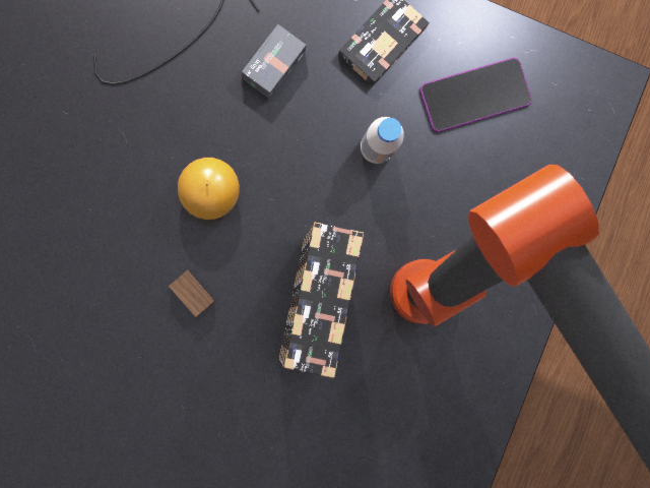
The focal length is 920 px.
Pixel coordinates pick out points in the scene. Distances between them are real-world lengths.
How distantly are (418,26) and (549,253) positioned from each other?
0.693 meters

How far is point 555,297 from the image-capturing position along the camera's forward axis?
0.710 m

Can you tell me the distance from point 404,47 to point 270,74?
0.641 feet

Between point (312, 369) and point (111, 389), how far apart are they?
34.9 centimetres

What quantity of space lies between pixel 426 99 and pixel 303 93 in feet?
0.577

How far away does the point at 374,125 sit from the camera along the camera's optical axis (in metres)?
1.221

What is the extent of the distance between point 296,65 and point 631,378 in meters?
0.751

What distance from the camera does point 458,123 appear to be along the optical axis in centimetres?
132.0

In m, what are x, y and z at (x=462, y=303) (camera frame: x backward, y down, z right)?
(-1.114, 0.072, 0.166)

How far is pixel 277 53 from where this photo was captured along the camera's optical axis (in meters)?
1.280

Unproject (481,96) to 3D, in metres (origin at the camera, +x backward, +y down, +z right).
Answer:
(-1.326, -0.212, 0.225)

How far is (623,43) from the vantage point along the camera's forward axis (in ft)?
6.773

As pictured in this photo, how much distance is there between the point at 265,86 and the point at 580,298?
0.684 meters

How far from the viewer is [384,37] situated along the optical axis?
1305 millimetres

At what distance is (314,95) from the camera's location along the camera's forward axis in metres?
1.315

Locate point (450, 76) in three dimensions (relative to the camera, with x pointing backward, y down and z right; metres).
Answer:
(-1.325, -0.239, 0.180)

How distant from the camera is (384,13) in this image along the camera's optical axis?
51.49 inches

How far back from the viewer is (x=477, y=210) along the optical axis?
70.3cm
